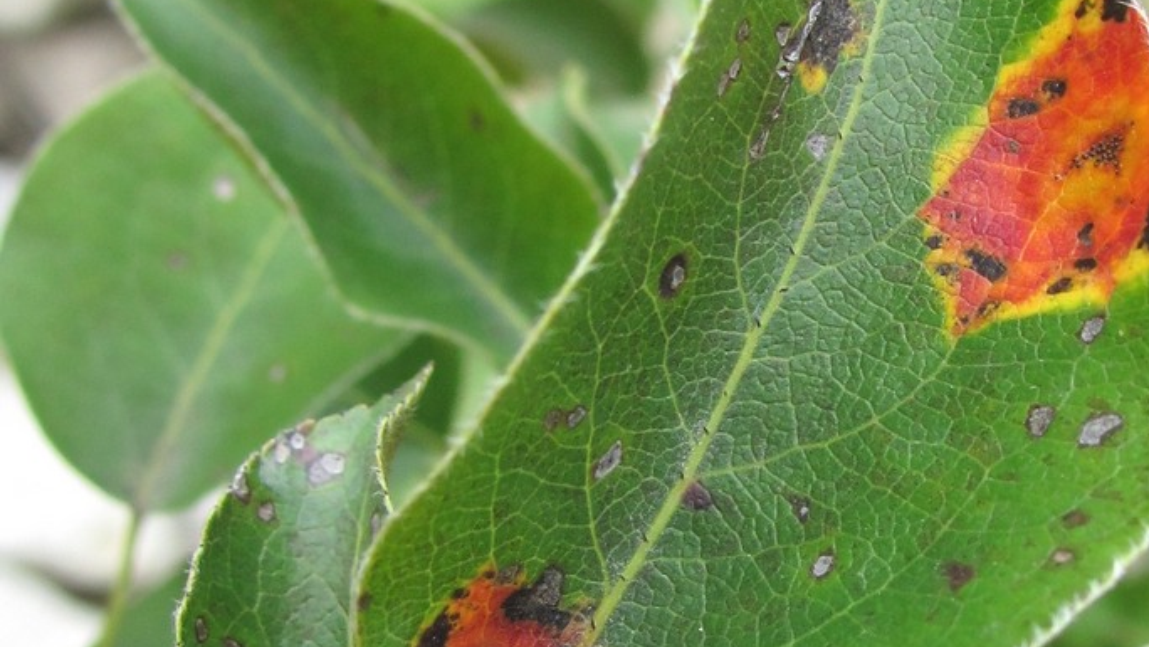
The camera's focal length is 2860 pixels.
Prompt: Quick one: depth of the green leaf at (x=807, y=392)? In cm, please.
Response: ~17.5 cm

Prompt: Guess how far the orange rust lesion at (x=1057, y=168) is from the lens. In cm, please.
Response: ~17.3 cm

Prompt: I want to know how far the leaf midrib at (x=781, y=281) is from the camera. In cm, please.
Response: ~17.4 cm

